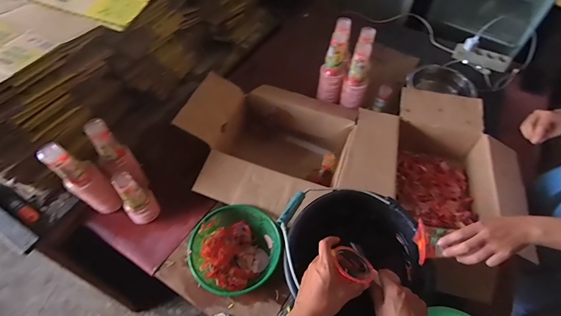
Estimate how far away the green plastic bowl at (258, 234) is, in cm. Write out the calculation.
Endpoints: (187, 250), (282, 250)
Physical size: about 22.8 cm
Size in pixels = 282 - 187 = 95 px
Focal length: about 320 px
Depth = focal length * physical size / size in pixels = 320 * 22.8 / 95 = 76.8 cm
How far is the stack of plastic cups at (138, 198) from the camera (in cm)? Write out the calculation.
Endpoints: (122, 171), (148, 223)
Physical size: about 14.6 cm
Size in pixels = sqrt((148 - 122)^2 + (223 - 171)^2) = 58 px
Depth = focal length * physical size / size in pixels = 320 * 14.6 / 58 = 80.6 cm
